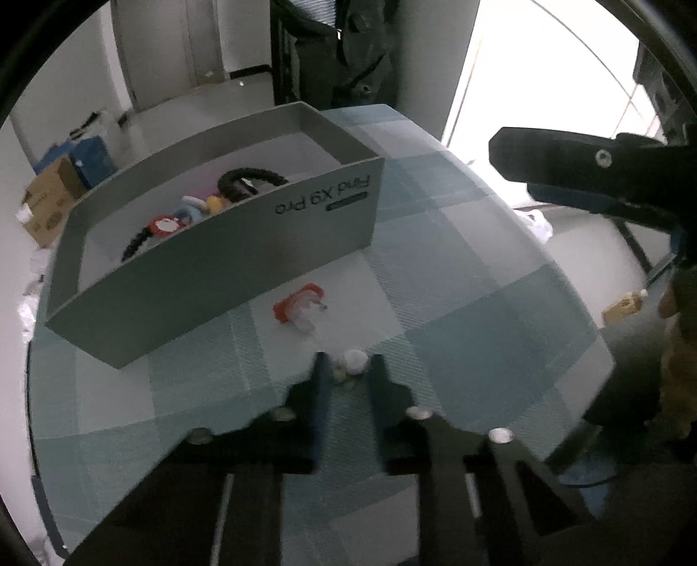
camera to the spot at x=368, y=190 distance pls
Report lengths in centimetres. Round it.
Close to 13 centimeters.
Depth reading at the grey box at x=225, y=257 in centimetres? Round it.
11 centimeters.
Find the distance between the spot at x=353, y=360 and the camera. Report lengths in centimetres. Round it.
Roughly 11 centimeters from the viewpoint.
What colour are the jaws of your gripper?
The jaws of your gripper are black.
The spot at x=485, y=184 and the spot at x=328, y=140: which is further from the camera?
The spot at x=485, y=184 is further.
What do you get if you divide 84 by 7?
Dividing 84 by 7 gives 12.
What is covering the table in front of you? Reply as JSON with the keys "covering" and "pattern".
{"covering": "tablecloth", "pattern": "checked"}
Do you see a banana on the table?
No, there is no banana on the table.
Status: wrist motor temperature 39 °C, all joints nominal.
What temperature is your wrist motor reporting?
39 °C
